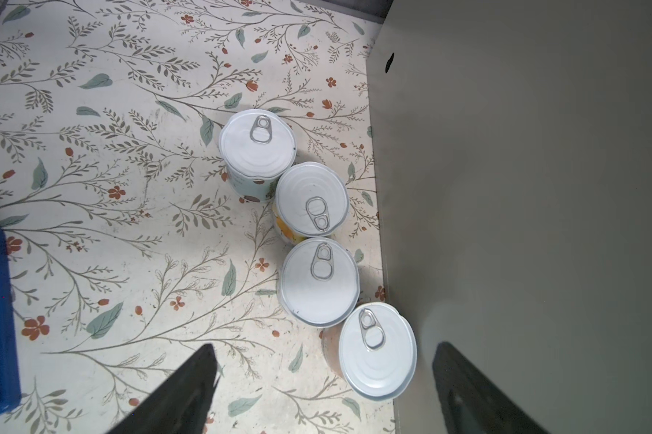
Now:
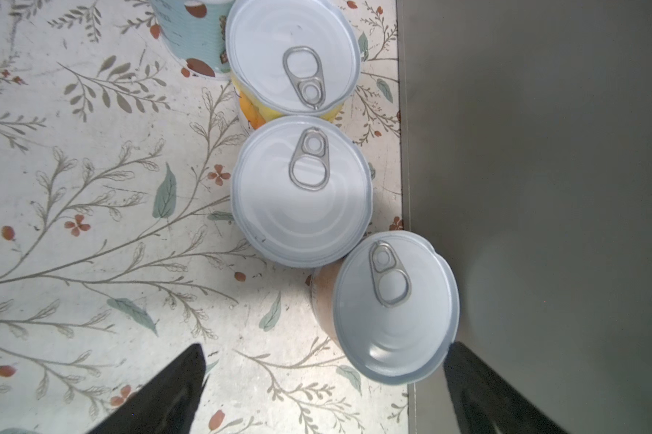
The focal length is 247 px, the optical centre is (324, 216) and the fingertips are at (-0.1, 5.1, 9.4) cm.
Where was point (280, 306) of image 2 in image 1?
[302, 353]
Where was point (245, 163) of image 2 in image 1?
[285, 266]
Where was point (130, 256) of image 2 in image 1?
[208, 322]
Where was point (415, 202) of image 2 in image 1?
[391, 275]
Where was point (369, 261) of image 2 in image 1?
[359, 321]
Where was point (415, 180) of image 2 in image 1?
[390, 260]
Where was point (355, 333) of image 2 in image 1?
[352, 368]
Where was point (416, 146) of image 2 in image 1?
[389, 236]
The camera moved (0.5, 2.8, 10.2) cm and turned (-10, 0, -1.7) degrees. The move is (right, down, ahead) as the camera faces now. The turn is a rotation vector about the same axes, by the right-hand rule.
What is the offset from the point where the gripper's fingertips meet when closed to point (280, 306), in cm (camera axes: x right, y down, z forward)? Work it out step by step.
In image 1: (302, 353)
Lens distortion: small
Corrected for the turn = (302, 353) rotated by (10, 0, 1.7) degrees = (301, 300)
Shift in x = 301 - 280 = 21 px
Pixels from centre = 301 - 324 = -23 px
Depth = (focal length * move right - pixels from centre * move ahead) / shift = (247 * 0.5 - (-23) * 10.2) / 21 = (123.5 - (-234.6)) / 21 = 358.1 / 21 = 17.1 cm
Right of the camera ≈ -3.1 cm
Down from the camera ≈ 5.8 cm
Offset = (right, down, depth) - fingertips = (-3.1, 5.8, 17.1) - (-0.1, 5.1, 9.4) = (-3.0, 0.7, 7.7) cm
Is that point where the fingertips would close? no
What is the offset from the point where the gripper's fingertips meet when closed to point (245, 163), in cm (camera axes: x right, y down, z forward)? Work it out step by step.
In image 1: (285, 266)
Lens distortion: small, but non-square pixels can throw off triangulation
Estimated depth ≈ 12.2 cm
Right of the camera = (x - centre x) * depth / focal length = (245 - 324) * 12.2 / 247 = -3.9 cm
Down from the camera = (y - centre y) * depth / focal length = (163 - 216) * 12.2 / 247 = -2.6 cm
Offset = (right, down, depth) - fingertips = (-3.9, -2.6, 12.2) - (-0.1, 5.1, 9.4) = (-3.8, -7.7, 2.8) cm
Is that point where the fingertips would close? no
